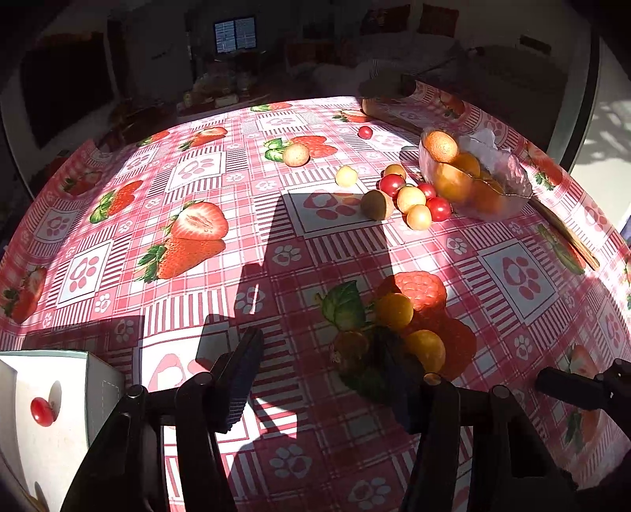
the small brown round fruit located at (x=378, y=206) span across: 2.5 cm
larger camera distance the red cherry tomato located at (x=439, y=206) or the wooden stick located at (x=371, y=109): the wooden stick
